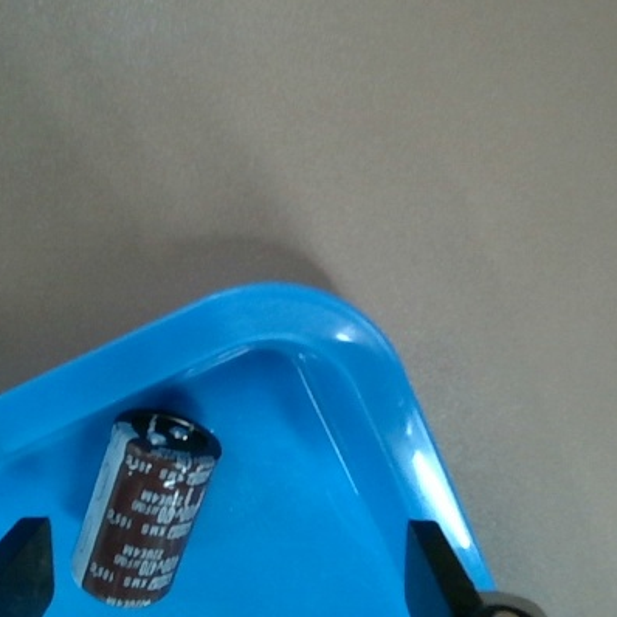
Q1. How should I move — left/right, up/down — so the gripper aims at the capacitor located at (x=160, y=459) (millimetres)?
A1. It needs 16 mm to the left and 31 mm up.

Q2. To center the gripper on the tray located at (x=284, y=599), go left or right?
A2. Right.

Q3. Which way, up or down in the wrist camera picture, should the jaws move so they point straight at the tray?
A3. It has to go down to point at the tray.

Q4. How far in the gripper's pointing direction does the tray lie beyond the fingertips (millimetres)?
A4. 28 mm more.

